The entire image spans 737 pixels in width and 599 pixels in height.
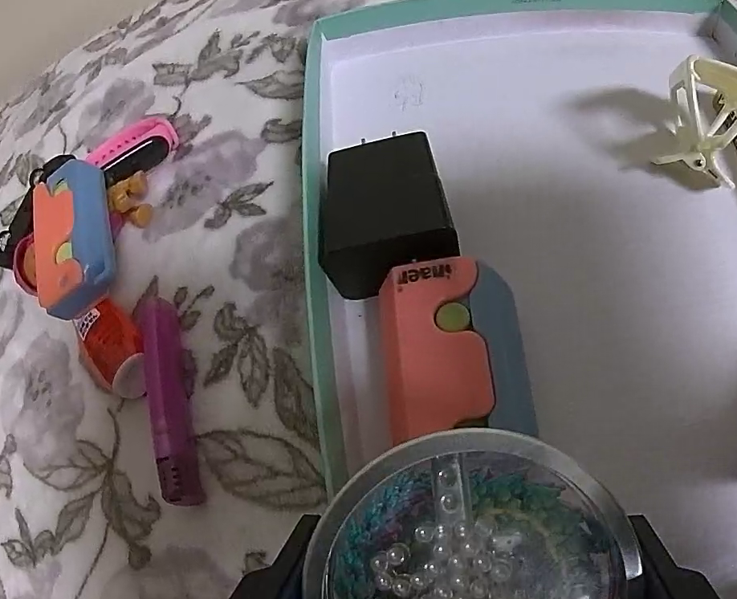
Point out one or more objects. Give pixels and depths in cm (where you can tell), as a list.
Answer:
- orange case [448, 351]: 14.0 cm
- bead jar [468, 592]: 8.1 cm
- pink band [132, 138]
- orange tube [107, 347]: 17.9 cm
- purple stick [171, 399]: 16.9 cm

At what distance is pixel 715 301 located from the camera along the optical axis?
146mm

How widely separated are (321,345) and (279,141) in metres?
0.127

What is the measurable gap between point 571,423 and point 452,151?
0.120 m

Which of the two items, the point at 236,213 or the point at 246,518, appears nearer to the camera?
the point at 246,518

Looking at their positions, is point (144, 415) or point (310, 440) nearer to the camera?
point (310, 440)

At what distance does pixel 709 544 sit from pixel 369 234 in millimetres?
146

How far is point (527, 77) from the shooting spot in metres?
0.213

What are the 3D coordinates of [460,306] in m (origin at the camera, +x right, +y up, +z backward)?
(0.027, -0.002, -0.146)

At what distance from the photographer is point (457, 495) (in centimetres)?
8.8

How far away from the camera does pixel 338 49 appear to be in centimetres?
24.0

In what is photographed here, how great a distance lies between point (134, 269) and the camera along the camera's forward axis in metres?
0.219

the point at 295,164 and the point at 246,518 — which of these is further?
the point at 295,164

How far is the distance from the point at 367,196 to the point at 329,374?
6.0cm

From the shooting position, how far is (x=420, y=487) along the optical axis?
9.0 centimetres

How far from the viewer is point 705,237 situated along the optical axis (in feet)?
0.517

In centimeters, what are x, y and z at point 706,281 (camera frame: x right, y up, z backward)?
(12.1, 1.2, -15.0)

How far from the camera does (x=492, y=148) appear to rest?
0.196 m
